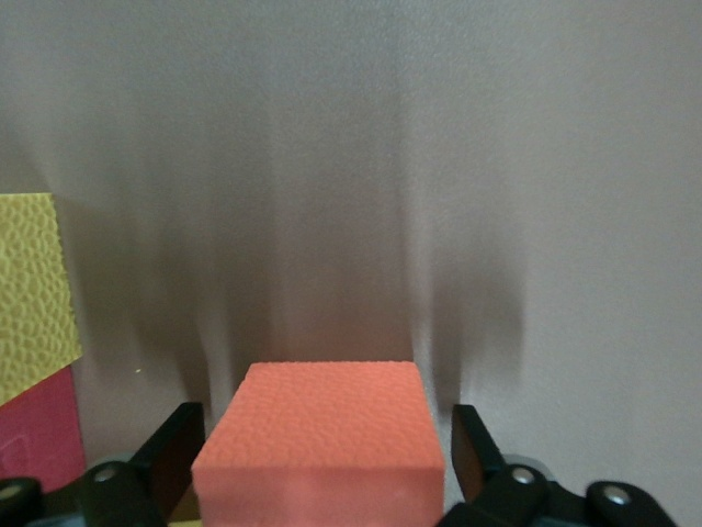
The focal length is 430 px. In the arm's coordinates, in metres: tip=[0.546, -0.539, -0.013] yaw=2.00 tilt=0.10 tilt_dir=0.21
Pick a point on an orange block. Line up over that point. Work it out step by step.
Orange block: at (324, 440)
Where the gripper would land: (327, 429)
Error right in the image ≈ 0.004 m
Error up in the image ≈ 0.029 m (as if seen from straight overhead; perspective puts the point's pixel below the landing spot)
Image right, in the arm's axes = (cos(yaw), sin(yaw)) = (cos(2.00), sin(2.00)) = (-0.416, 0.909)
Image up, in the arm's axes = (-sin(yaw), cos(yaw)) = (-0.909, -0.416)
Move = error right · image right + error up · image up = 0.004 · (-0.416, 0.909) + 0.029 · (-0.909, -0.416) = (-0.028, -0.008) m
New position = tip + move = (0.546, -0.539) + (-0.028, -0.008) = (0.518, -0.547) m
Length of the move = √((-0.028)² + (-0.008)²) = 0.029 m
Lined up before the move (within 0.02 m)? 0.029 ≥ 0.02, so no
